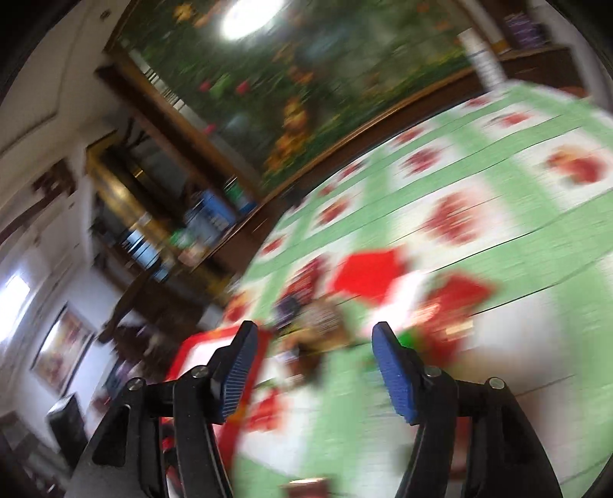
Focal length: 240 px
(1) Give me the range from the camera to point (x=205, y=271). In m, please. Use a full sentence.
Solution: From the lens, point (x=205, y=271) is about 2.115 m away.
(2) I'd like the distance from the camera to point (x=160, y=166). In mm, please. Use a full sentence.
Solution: Seen from the camera, point (x=160, y=166) lies at a depth of 3292 mm.
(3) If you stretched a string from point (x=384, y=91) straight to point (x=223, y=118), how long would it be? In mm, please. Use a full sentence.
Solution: The segment joining point (x=384, y=91) and point (x=223, y=118) has a length of 1002 mm.
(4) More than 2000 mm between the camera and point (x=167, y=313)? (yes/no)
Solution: No.
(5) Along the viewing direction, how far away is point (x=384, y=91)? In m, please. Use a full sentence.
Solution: In camera coordinates, point (x=384, y=91) has a depth of 0.969 m.
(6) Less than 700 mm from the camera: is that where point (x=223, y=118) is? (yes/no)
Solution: No.
